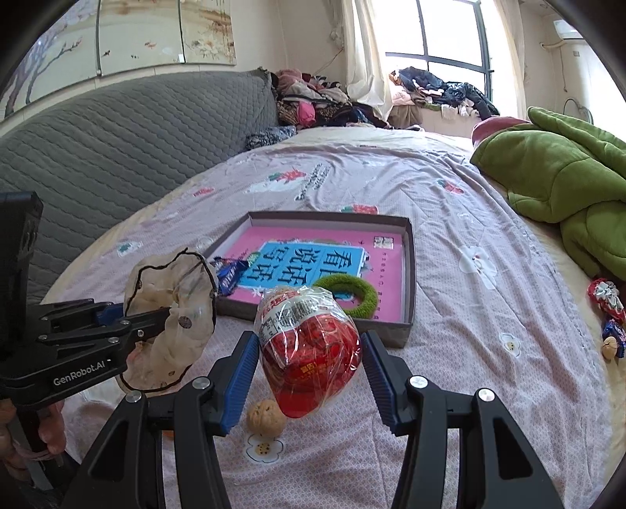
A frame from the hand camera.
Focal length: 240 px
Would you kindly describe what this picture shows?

A black two-jawed gripper reaches over a bed with a patterned sheet, where a shiny red wrapped item sits in front of a shallow tray with a pink interior.

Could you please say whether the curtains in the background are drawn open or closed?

Drawn open.

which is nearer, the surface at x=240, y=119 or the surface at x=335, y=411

the surface at x=335, y=411

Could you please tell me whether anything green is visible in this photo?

Yes, there is something green in view.

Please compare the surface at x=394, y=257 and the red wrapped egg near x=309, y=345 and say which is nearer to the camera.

the red wrapped egg near x=309, y=345

